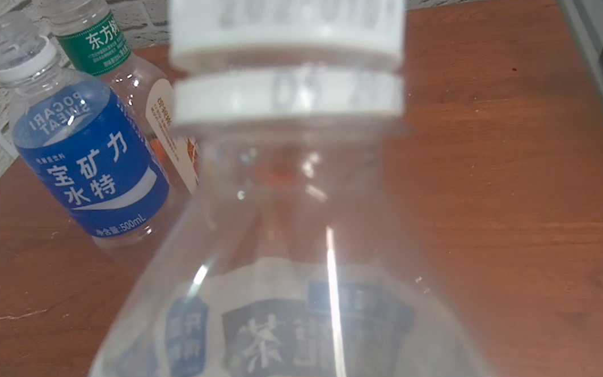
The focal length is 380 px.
Work out how far pixel (x=150, y=231) is from the camera's viewpoint. Give it in cm. Leave out the unit. -> 25.3
Work out how far pixel (x=13, y=53) is from the camera's viewpoint. Give it in cm. Leave out the unit. -> 19.9
Work out how far pixel (x=504, y=361) is from the camera's viewpoint. Give it in cm. Leave out the unit. -> 23.4
Work out how far pixel (x=166, y=202) is from the camera's viewpoint. Give it in cm. Leave out the unit. -> 25.7
Work out how far pixel (x=515, y=238) is from the camera's viewpoint. Give it in cm. Leave out the unit. -> 29.6
Work out how far pixel (x=489, y=48) is from the camera's viewpoint. Give it in cm. Leave out the unit. -> 48.6
Find the depth of pixel (x=537, y=27). Give it in cm. Leave out the unit. -> 49.4
